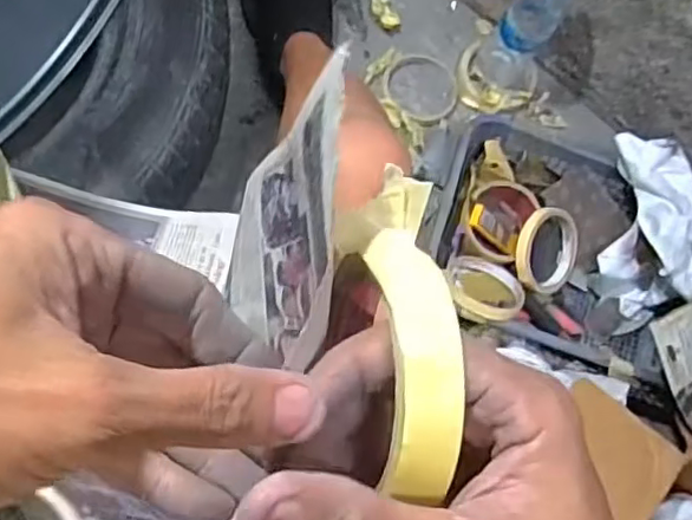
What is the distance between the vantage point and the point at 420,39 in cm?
84.5

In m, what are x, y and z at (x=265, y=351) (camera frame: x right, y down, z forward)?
(-0.025, 0.028, 0.216)

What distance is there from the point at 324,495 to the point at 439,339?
0.181ft

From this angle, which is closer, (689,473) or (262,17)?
(689,473)

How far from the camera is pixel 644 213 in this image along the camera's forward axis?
717 millimetres

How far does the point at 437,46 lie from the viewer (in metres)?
0.85

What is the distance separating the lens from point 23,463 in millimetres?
146

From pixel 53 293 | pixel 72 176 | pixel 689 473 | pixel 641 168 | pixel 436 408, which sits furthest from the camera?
pixel 641 168

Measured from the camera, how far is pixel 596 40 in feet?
2.53

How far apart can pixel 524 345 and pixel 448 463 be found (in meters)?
0.55

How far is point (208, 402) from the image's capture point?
0.570 ft

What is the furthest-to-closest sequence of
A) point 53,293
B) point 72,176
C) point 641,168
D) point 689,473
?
point 641,168 → point 689,473 → point 72,176 → point 53,293

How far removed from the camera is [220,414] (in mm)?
175

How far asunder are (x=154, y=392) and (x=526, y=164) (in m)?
0.67

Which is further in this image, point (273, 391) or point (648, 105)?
point (648, 105)

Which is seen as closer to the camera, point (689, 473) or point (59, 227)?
point (59, 227)

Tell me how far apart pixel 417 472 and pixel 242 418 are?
5.7 centimetres

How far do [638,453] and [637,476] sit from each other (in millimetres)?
21

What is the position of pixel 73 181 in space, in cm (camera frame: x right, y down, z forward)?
(-21.8, -6.3, 56.2)

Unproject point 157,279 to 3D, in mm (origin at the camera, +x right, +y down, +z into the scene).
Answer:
(-52, 5, 196)

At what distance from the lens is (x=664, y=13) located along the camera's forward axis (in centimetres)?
69.4

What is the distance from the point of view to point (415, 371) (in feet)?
0.66

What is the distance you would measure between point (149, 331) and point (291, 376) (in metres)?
0.05
